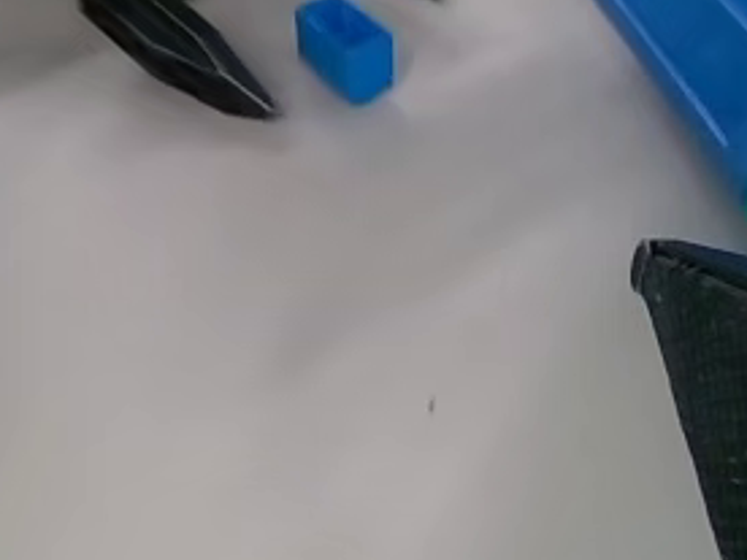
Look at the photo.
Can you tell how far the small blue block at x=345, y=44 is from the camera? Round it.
I'd estimate 33 centimetres.
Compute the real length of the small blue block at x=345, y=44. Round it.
I'd say 4 centimetres.
